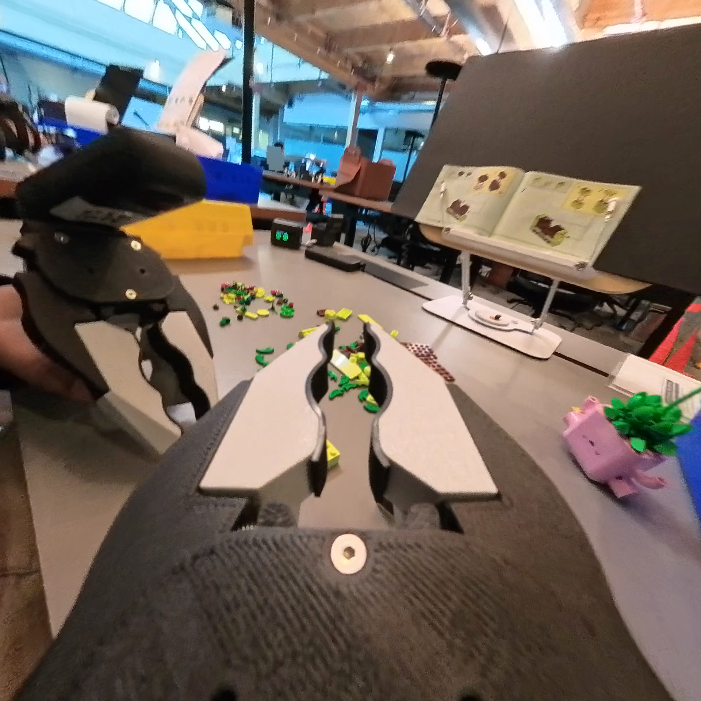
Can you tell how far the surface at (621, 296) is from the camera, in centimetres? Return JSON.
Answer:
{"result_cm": 378.4}
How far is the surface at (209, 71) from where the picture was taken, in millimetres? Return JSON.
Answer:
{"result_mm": 1110}
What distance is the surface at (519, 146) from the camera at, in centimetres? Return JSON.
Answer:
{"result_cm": 44.1}
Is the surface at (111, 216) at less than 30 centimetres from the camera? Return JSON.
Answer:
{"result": true}
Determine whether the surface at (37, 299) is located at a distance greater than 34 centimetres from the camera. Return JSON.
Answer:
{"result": false}
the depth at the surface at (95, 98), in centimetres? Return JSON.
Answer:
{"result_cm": 190.1}
